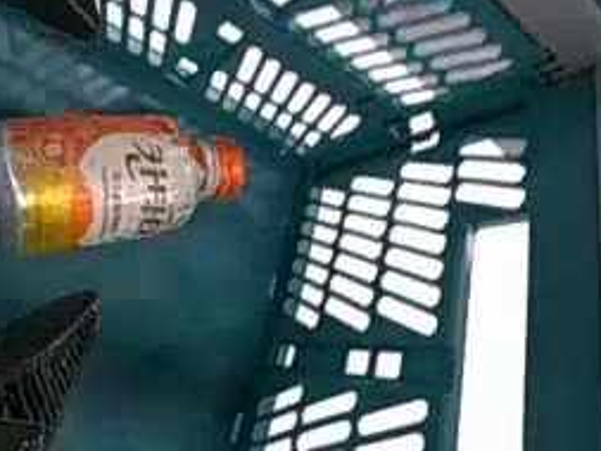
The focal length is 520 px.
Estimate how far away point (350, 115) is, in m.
0.317
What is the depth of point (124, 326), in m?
0.293
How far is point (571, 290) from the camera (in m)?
0.201
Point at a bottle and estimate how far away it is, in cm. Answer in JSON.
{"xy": [89, 181], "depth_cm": 23.1}
